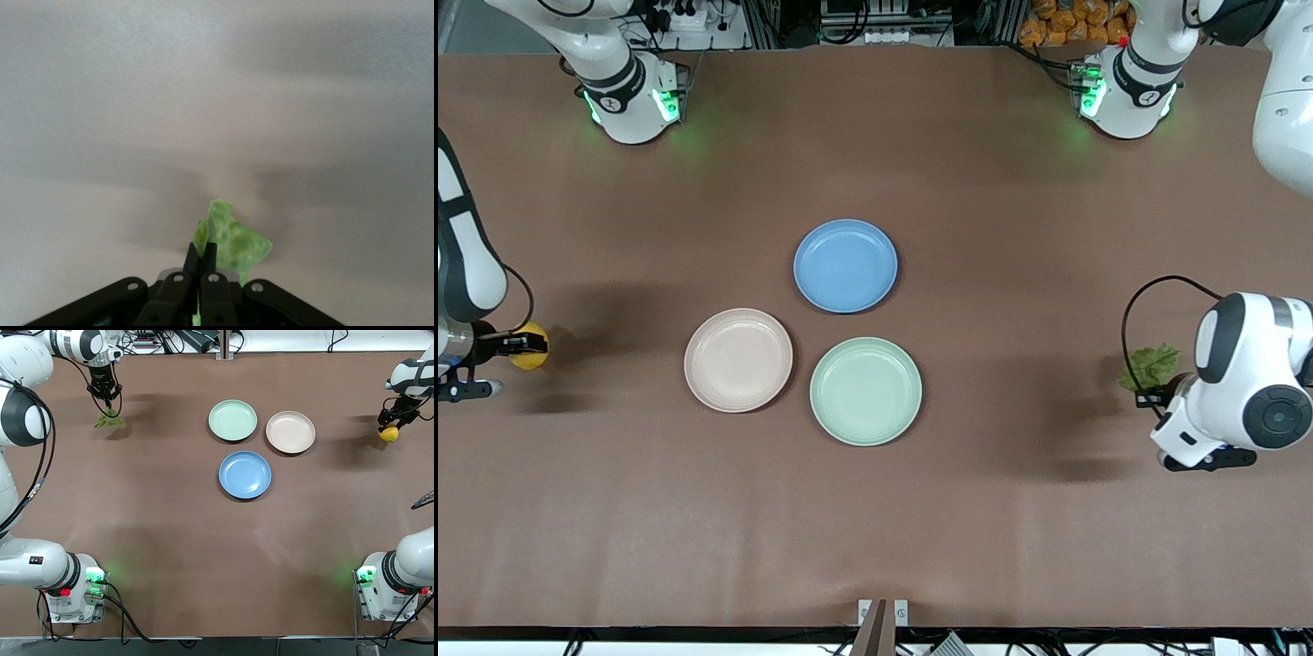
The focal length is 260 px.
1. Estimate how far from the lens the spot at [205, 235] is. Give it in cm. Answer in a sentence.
Along the camera's viewing axis, the spot at [205, 235] is 16.5 centimetres out.
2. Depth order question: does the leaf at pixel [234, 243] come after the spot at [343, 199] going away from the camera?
no
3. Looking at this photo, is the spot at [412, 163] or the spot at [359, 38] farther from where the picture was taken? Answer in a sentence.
When the spot at [412, 163] and the spot at [359, 38] are compared by camera distance, the farther is the spot at [412, 163].
